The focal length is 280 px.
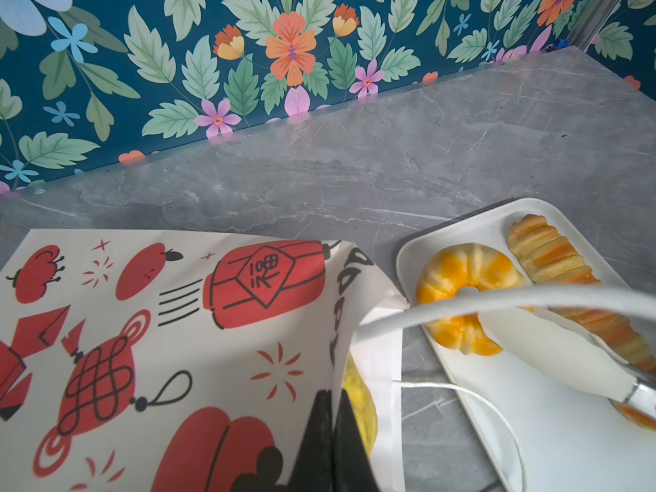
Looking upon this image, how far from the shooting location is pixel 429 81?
486mm

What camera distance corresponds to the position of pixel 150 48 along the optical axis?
322 millimetres

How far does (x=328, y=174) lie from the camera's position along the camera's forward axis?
1.214 ft

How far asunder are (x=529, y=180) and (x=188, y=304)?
0.43 m

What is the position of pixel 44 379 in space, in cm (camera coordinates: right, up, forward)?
(-21.4, -9.5, 21.0)

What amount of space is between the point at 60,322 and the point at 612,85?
0.82m

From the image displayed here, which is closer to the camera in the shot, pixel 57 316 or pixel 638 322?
pixel 57 316

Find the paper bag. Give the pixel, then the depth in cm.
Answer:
(126, 340), 20.7 cm

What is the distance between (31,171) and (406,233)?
0.49m

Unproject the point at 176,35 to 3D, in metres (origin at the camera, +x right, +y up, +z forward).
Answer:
(-0.174, 0.226, 0.323)

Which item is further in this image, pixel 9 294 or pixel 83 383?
pixel 9 294

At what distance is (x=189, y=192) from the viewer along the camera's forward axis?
0.35m

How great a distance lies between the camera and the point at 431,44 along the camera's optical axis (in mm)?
451

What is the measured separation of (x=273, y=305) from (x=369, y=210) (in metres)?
0.20

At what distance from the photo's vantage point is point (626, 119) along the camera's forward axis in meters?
0.42

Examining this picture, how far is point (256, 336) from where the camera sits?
178 millimetres

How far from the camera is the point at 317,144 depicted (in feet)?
1.30
